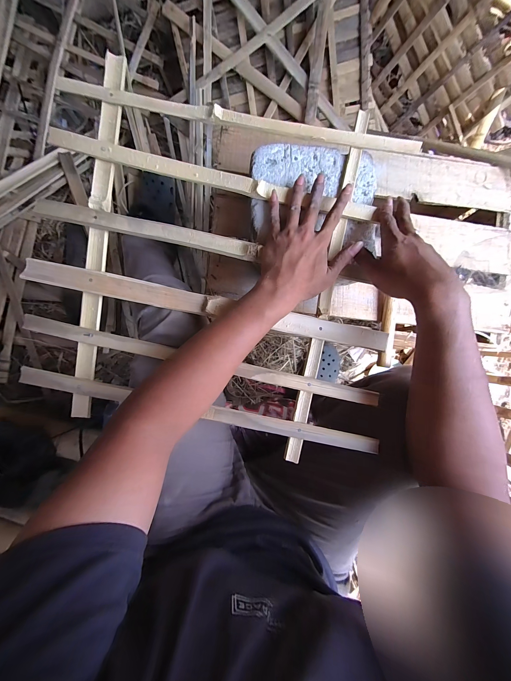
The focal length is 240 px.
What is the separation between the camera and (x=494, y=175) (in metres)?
0.481

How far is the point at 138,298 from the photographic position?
0.346m

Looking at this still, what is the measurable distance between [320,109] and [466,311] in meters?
0.747

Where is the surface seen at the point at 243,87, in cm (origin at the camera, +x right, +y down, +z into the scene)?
(-3.5, -73.1, 70.0)

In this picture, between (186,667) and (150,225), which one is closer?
(186,667)

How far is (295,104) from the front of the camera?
2.276 ft

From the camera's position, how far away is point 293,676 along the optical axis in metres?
0.163

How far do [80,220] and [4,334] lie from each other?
58.9cm

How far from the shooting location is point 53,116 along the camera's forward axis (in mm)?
723

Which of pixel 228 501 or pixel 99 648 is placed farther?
pixel 228 501

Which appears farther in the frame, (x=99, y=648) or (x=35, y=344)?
(x=35, y=344)

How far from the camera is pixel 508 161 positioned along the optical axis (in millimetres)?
472

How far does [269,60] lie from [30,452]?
1223mm

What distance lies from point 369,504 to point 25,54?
1438mm

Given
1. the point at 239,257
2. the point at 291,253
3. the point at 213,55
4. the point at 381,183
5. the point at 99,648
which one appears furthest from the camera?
the point at 213,55

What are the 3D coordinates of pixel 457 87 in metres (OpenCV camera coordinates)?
(0.566, -0.709, 0.680)

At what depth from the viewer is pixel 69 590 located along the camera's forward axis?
0.497 feet

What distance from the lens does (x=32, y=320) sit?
0.348 m

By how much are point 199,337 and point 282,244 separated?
0.541ft

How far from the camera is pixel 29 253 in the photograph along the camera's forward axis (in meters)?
0.713

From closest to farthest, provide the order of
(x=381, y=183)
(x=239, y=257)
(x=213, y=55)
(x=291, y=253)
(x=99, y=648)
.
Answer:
(x=99, y=648) < (x=291, y=253) < (x=239, y=257) < (x=381, y=183) < (x=213, y=55)

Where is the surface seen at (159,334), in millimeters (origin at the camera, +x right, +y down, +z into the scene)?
(-136, -9, 342)

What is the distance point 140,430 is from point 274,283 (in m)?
0.224
